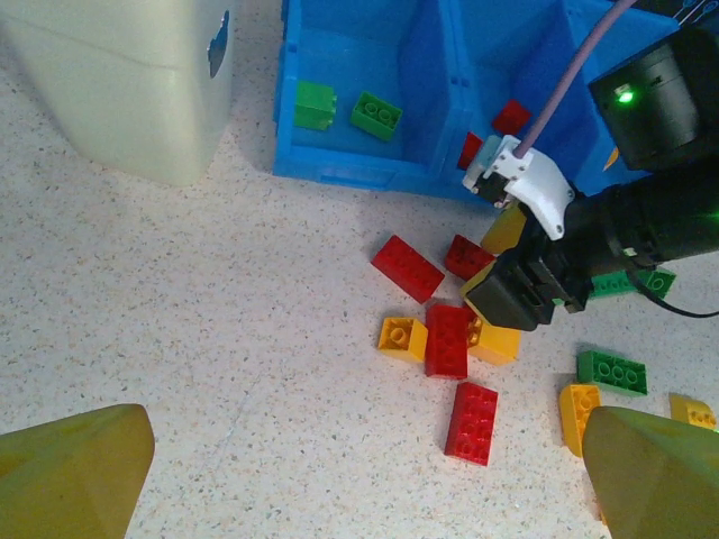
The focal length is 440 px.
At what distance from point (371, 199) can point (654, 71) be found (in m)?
0.266

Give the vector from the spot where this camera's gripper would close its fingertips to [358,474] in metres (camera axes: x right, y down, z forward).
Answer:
(-0.002, 0.132, 0.258)

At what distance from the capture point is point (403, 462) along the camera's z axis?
0.364 m

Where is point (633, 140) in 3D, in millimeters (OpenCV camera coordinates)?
(157, -74, 249)

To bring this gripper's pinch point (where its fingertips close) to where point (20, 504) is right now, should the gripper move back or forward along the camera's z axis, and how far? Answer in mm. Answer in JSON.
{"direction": "back", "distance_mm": 33}

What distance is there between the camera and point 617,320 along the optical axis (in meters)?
0.475

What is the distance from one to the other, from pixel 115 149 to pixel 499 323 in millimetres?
345

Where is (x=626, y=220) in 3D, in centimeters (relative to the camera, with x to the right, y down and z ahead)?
(16.8, -3.0, 27.3)

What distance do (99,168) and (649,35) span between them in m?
0.624

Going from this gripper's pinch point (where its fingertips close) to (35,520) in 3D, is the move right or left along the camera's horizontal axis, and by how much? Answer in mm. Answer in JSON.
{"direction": "left", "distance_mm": 48}

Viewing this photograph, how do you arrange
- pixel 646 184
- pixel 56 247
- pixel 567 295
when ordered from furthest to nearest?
pixel 56 247 → pixel 567 295 → pixel 646 184

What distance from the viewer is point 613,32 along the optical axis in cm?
51.5

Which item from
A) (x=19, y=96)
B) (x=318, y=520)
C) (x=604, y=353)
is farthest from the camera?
(x=604, y=353)

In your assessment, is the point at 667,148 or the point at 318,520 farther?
the point at 318,520

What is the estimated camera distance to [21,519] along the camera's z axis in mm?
60

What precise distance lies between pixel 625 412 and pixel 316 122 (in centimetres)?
41.8

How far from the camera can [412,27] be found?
479 mm

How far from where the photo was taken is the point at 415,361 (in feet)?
1.266

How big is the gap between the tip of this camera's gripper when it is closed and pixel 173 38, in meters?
0.255

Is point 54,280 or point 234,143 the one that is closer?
point 54,280

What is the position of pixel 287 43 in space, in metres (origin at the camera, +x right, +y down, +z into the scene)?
(-0.058, -0.182, 0.351)

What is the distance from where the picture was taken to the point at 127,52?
0.840 ft

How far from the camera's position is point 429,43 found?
1.410ft

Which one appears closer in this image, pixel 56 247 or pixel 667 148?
pixel 667 148

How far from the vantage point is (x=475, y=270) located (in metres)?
0.427

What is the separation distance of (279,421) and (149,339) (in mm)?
122

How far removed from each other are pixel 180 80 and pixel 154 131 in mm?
59
